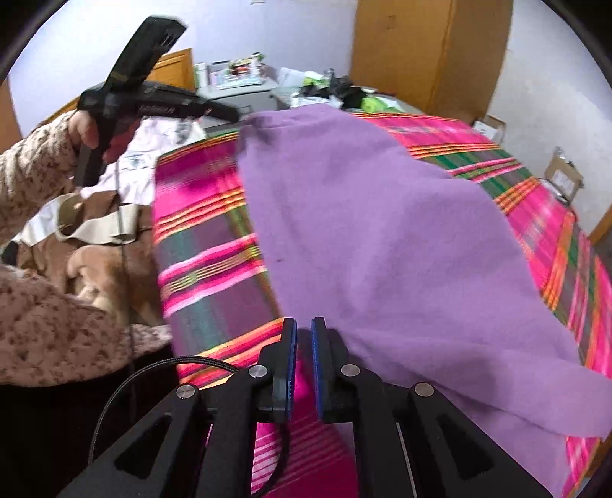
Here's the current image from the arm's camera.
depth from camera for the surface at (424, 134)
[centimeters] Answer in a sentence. The surface at (424, 134) sits 34.9 cm from the camera.
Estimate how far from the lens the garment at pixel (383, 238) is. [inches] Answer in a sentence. The garment at pixel (383, 238) has a depth from the camera of 6.2 in.
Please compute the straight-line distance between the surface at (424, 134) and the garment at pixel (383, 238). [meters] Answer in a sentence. The actual distance between the surface at (424, 134) and the garment at pixel (383, 238) is close to 0.336 m.
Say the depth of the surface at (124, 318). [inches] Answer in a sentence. The surface at (124, 318) has a depth from the camera of 12.8 in.
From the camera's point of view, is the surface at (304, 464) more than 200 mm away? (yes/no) no
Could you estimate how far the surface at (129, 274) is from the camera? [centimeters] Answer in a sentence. The z-distance from the camera to the surface at (129, 274) is 38.3 cm.
